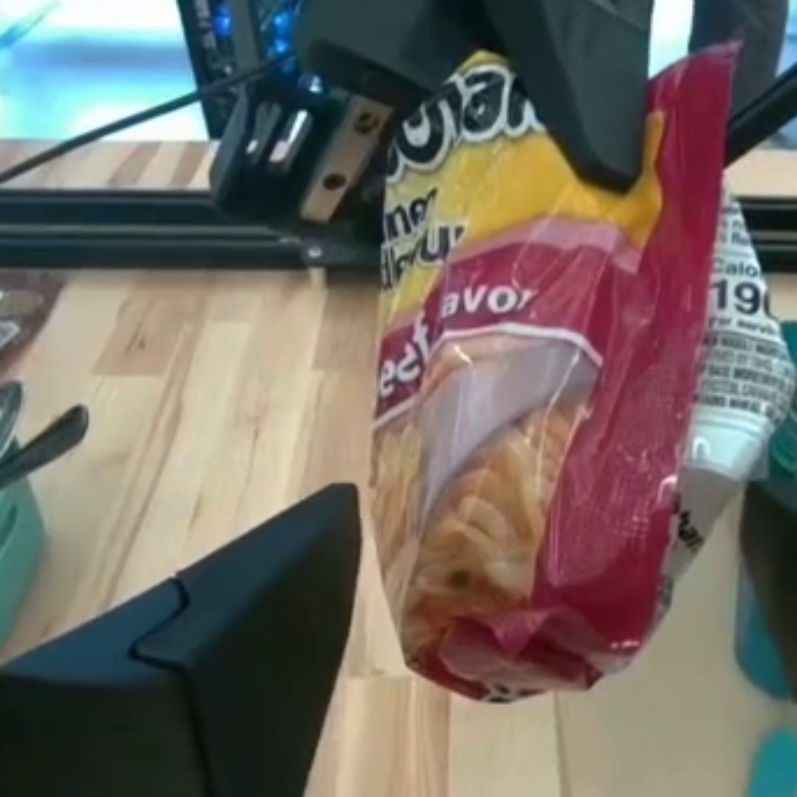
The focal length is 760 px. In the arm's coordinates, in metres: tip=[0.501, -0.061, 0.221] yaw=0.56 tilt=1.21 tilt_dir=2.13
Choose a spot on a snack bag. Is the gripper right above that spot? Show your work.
Snack bag: pixel (544, 270)
Where the gripper would land: (564, 517)
Gap right in the image ≈ -0.003 m
Gap up in the image ≈ 0.024 m
Image right, in the arm's axes = (cos(yaw), sin(yaw)) = (cos(0.56), sin(0.56)) = (0.847, 0.531)
Image up, in the arm's axes = (-sin(yaw), cos(yaw)) = (-0.531, 0.847)
Move = gap right × image right + gap up × image up = -0.003 × (0.847, 0.531) + 0.024 × (-0.531, 0.847) = (-0.015, 0.019) m
Target = tip + move = (0.501, -0.061) + (-0.015, 0.019) = (0.486, -0.042) m
Length of the move = √((-0.015)² + 0.019²) = 0.024 m
Lined up (within 0.02 m)? 0.024 ≥ 0.02, so no
